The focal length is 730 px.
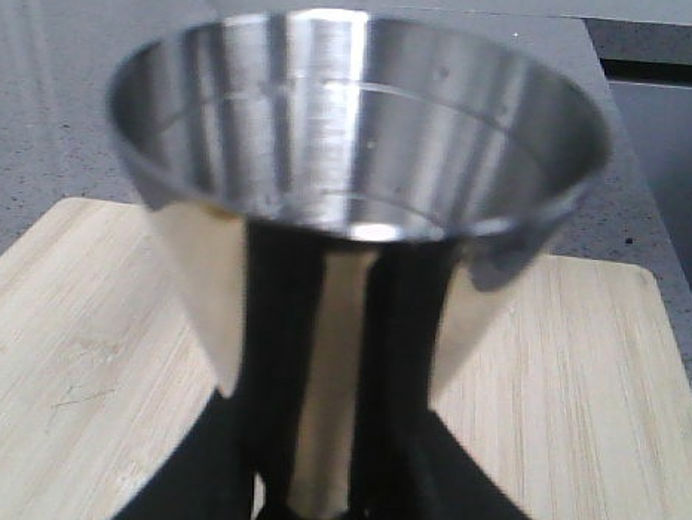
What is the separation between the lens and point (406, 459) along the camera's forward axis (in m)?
0.087

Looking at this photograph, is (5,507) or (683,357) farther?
(683,357)

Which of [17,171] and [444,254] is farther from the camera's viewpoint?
[17,171]

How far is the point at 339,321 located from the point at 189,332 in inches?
8.82

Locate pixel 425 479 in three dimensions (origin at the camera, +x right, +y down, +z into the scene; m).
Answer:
(0.009, 0.024, 0.082)

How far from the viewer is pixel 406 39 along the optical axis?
0.345 feet

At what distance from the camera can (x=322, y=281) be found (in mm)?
62

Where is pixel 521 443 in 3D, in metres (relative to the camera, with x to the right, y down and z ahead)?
(0.056, 0.058, 0.240)

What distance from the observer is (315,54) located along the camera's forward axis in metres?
0.105

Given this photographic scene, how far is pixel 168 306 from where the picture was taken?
0.292 meters

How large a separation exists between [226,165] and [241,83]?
1.2 centimetres

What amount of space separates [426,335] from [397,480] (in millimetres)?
23

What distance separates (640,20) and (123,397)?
26.26 inches

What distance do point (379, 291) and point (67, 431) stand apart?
0.206 m

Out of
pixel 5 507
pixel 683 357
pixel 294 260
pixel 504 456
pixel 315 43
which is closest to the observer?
pixel 294 260

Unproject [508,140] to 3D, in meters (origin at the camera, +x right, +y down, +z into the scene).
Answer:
(0.022, -0.016, 0.101)

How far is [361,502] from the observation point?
0.261ft

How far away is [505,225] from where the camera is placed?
62 mm

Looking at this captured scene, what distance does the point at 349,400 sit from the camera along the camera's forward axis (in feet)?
0.247

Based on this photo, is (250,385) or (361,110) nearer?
(250,385)

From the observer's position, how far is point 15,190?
401 millimetres

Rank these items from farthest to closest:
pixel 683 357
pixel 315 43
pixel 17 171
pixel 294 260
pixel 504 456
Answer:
1. pixel 17 171
2. pixel 683 357
3. pixel 504 456
4. pixel 315 43
5. pixel 294 260
